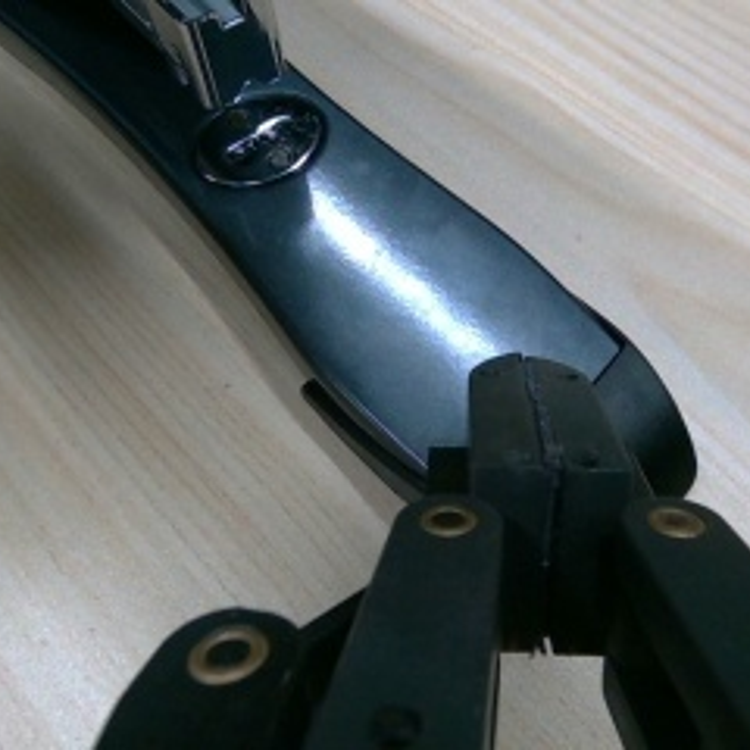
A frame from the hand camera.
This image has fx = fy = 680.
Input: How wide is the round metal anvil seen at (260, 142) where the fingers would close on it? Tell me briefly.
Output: The real-world width of the round metal anvil seen at (260, 142) is close to 2.5 centimetres.
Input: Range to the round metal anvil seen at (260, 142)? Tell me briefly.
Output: The round metal anvil seen at (260, 142) is at a depth of 13.7 centimetres.
